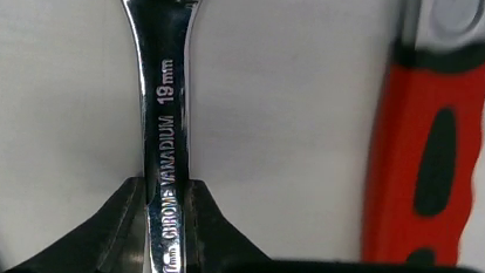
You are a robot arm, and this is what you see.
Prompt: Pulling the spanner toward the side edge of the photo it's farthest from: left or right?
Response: right

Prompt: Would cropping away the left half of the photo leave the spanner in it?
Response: no

